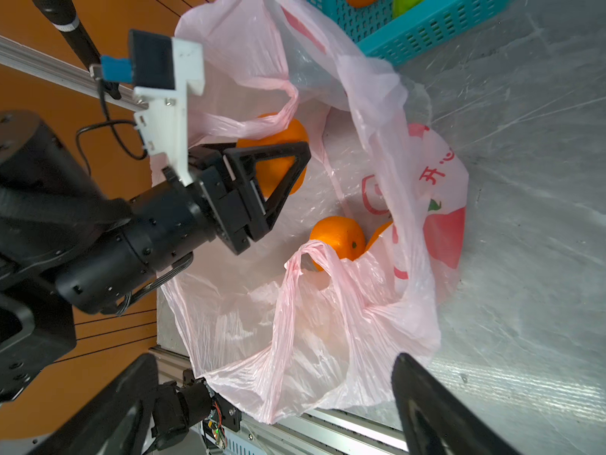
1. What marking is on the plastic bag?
red printed characters and shapes
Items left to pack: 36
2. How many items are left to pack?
36 items
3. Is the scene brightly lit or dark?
brightly lit
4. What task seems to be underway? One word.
bagging
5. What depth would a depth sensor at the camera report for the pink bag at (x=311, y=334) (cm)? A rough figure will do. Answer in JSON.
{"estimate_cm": 23}
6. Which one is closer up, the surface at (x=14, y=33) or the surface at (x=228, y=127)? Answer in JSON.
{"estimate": "surface at (x=228, y=127)"}
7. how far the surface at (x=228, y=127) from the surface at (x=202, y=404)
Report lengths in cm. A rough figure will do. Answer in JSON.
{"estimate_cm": 52}
